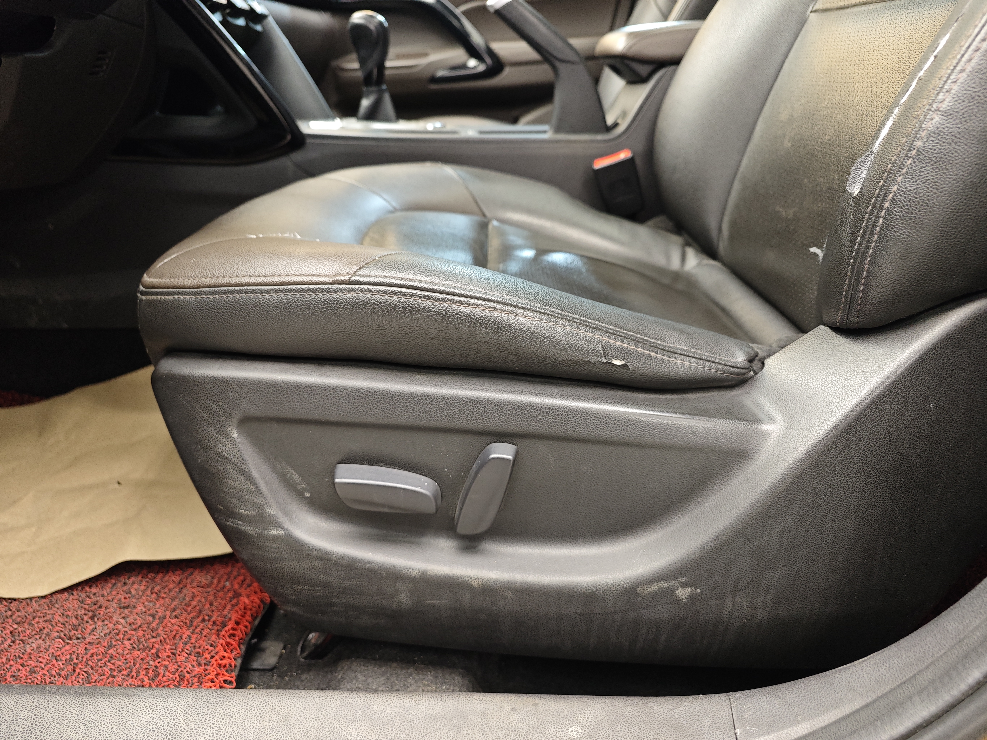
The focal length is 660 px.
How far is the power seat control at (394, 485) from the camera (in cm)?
57.2
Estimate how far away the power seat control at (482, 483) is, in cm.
57.2
